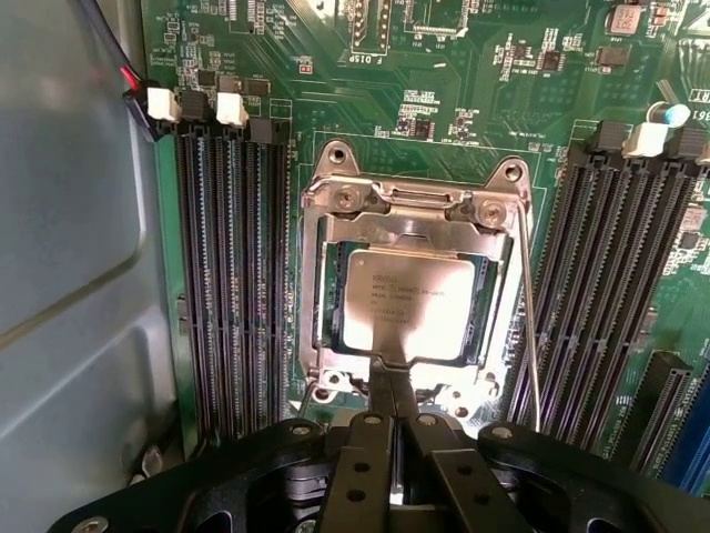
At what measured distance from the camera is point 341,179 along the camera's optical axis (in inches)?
5.51

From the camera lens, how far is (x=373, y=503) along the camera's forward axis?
7.5 centimetres

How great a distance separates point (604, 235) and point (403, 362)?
0.079 m

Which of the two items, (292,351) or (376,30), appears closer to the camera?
(376,30)

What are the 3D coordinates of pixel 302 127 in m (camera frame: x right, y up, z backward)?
(-0.017, 0.046, -0.140)

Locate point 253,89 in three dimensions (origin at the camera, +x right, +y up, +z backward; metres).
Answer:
(-0.032, 0.057, -0.136)

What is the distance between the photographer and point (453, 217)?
14.0 cm

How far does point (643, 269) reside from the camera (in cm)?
14.1

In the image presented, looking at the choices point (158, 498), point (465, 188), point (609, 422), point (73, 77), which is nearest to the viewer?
point (158, 498)

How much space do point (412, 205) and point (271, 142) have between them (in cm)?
4.8

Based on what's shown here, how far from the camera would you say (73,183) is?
0.117 metres

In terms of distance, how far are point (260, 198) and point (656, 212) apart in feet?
0.419

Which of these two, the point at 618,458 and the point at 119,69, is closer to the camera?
the point at 119,69

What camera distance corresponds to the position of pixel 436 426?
11.0cm

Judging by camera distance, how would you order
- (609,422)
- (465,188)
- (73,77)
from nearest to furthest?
(73,77) < (465,188) < (609,422)

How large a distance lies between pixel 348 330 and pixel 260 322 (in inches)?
1.40

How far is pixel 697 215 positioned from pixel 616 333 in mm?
46

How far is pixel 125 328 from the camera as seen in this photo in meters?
0.149

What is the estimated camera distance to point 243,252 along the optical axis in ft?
0.504

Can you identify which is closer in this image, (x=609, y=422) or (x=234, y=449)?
(x=234, y=449)

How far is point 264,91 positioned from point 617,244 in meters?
0.122

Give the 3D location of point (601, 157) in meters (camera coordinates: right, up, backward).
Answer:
(0.068, 0.031, -0.119)

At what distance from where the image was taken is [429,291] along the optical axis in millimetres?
147
